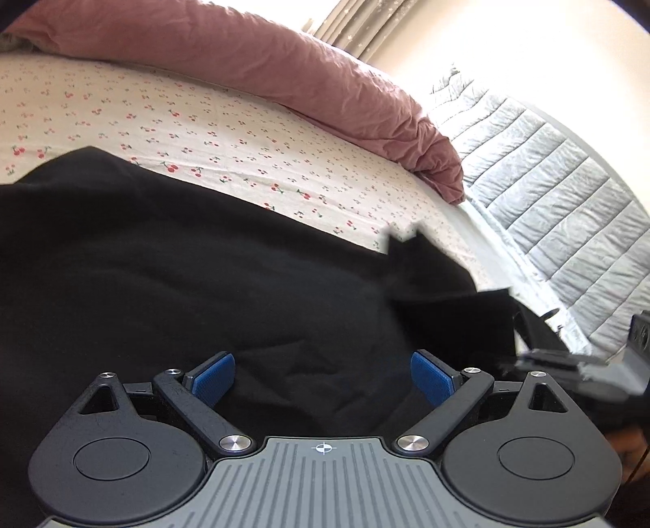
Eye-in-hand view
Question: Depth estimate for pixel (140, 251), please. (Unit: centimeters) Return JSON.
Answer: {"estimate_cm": 15.5}

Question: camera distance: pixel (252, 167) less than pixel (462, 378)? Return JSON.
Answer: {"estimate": false}

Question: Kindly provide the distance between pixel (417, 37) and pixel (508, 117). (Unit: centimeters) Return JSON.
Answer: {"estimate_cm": 132.9}

